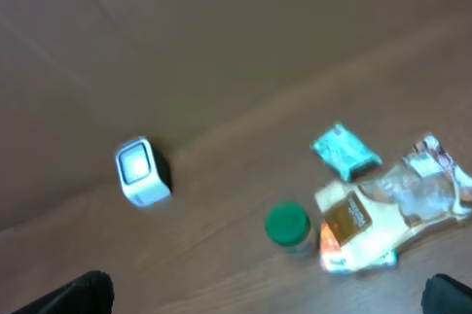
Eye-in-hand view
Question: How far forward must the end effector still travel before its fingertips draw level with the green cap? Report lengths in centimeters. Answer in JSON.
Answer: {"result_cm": 32.5}

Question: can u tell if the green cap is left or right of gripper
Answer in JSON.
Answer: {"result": "right"}

